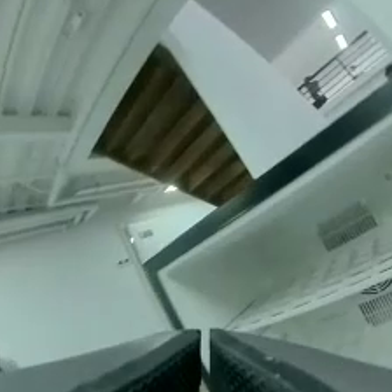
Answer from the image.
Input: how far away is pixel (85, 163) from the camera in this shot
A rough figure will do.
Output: about 2.7 meters
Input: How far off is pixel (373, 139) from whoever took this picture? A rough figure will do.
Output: about 0.2 meters
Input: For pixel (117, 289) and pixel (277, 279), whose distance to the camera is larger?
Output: pixel (117, 289)
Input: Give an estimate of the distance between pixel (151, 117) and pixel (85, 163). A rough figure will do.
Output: about 0.8 meters
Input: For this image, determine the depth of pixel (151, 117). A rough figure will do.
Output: about 2.5 meters
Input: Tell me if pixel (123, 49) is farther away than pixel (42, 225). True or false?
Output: false
